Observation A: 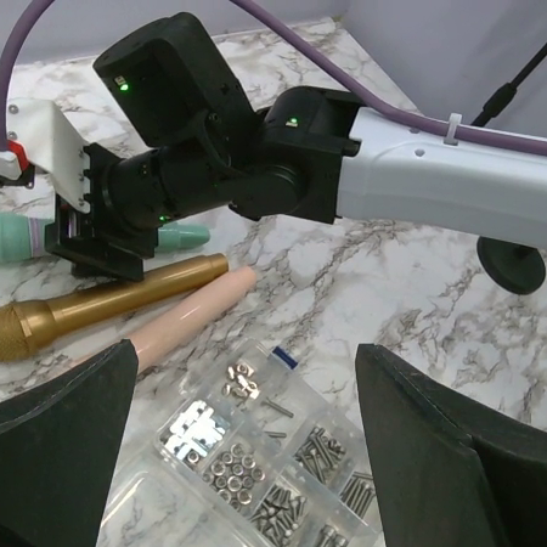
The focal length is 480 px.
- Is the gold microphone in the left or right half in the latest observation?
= left
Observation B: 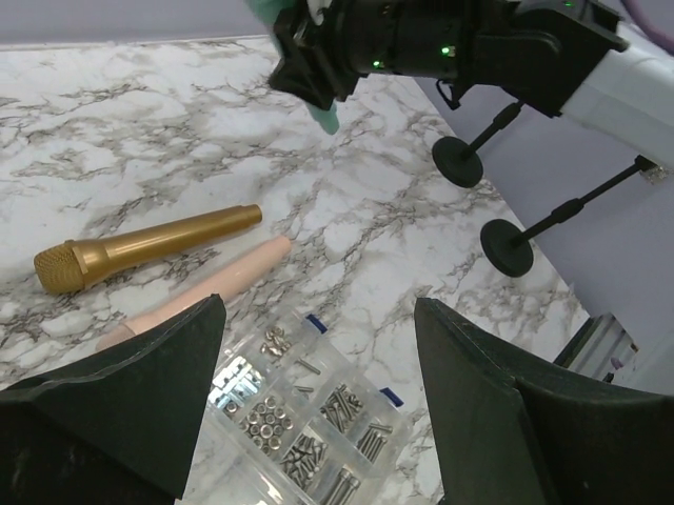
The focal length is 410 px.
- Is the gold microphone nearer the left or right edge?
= left
